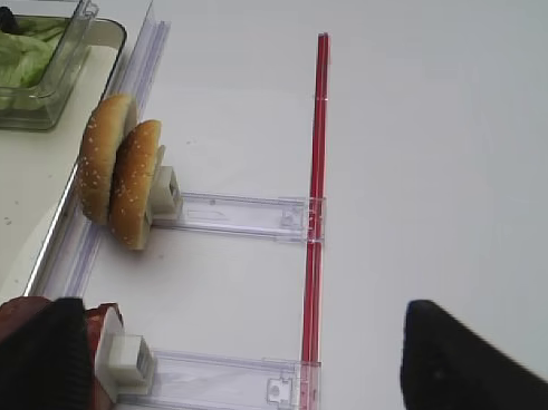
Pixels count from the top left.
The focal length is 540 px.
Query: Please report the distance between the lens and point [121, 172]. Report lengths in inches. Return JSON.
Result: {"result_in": 14}
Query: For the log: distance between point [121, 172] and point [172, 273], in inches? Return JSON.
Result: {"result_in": 3}
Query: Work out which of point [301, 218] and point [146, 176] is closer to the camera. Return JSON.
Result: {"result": "point [146, 176]"}
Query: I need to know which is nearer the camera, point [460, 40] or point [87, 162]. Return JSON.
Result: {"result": "point [87, 162]"}
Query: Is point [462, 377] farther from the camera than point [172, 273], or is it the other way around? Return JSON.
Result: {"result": "point [172, 273]"}
